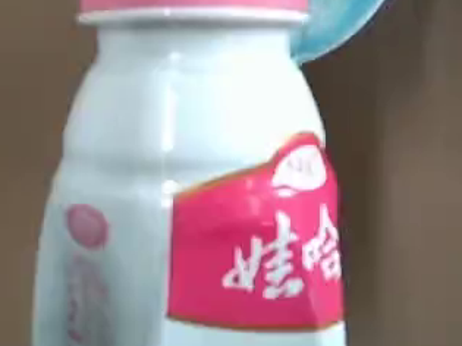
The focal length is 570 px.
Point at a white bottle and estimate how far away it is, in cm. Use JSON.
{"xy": [191, 335], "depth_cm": 8.2}
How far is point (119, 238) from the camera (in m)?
0.08
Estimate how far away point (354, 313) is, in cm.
23.7
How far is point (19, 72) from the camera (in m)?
0.25
